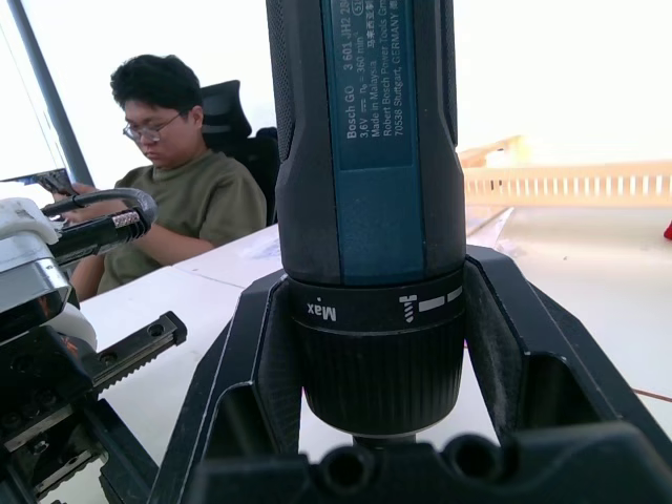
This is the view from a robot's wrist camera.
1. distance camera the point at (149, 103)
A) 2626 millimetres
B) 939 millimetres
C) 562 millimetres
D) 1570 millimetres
B
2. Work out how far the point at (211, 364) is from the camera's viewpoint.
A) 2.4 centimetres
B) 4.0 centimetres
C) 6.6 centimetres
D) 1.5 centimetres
C
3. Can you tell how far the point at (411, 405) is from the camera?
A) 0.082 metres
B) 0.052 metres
A
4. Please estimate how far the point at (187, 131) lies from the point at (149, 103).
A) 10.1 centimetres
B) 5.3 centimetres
A
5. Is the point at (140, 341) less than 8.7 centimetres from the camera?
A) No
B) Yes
A
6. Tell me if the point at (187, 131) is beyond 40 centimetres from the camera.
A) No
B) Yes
B
